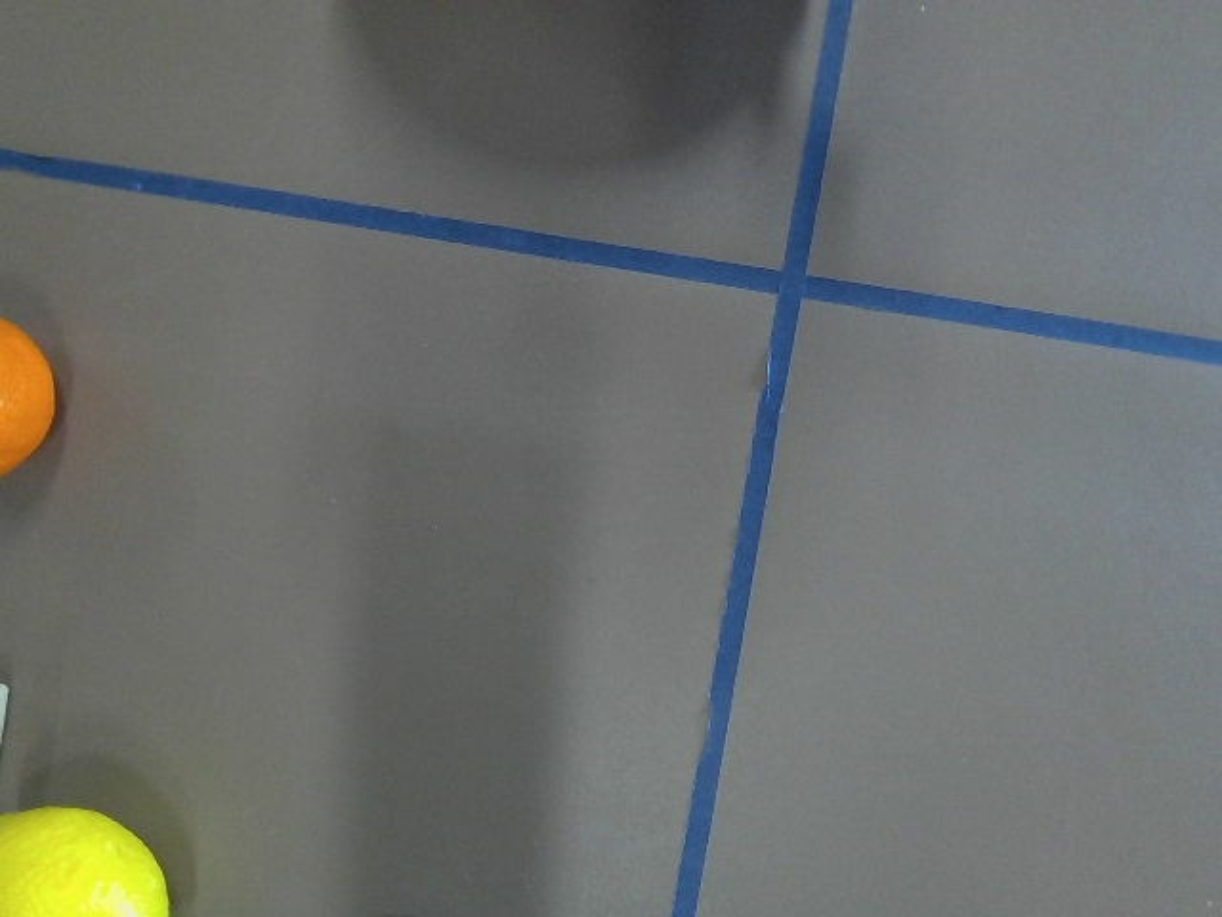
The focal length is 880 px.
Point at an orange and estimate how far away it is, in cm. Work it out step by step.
Pixel: (27, 383)
Edge pixels: (27, 335), (27, 457)
Apparent size = 457 - 335 = 122 px
Physical size ≈ 5.1 cm
Distance from the camera = focal length × physical size / apparent size = 880 × 5.1 / 122 = 36.8 cm
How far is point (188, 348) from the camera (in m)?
0.385
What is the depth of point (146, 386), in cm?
38.6
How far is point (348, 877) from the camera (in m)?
0.380
